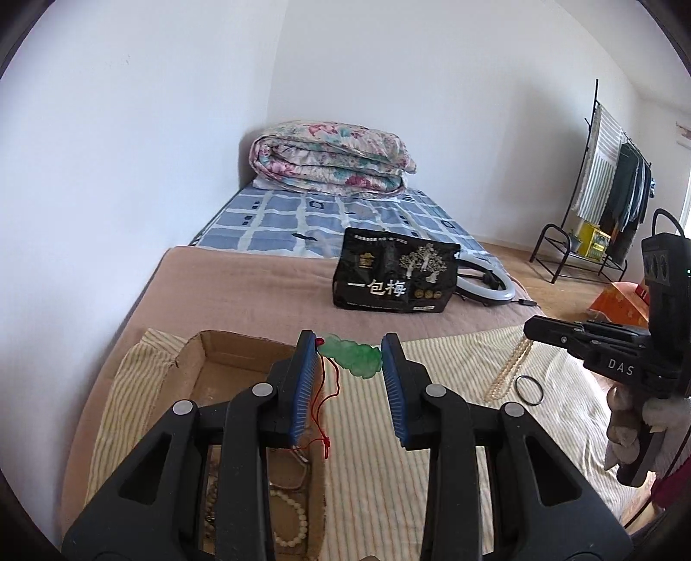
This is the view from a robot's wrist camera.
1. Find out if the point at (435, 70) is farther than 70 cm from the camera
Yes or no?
yes
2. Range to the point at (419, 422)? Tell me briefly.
Close to 6.4 cm.
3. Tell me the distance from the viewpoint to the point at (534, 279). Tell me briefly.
Around 157.0 cm.
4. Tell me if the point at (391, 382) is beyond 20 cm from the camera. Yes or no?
no
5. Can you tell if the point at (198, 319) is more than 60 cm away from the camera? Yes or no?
no
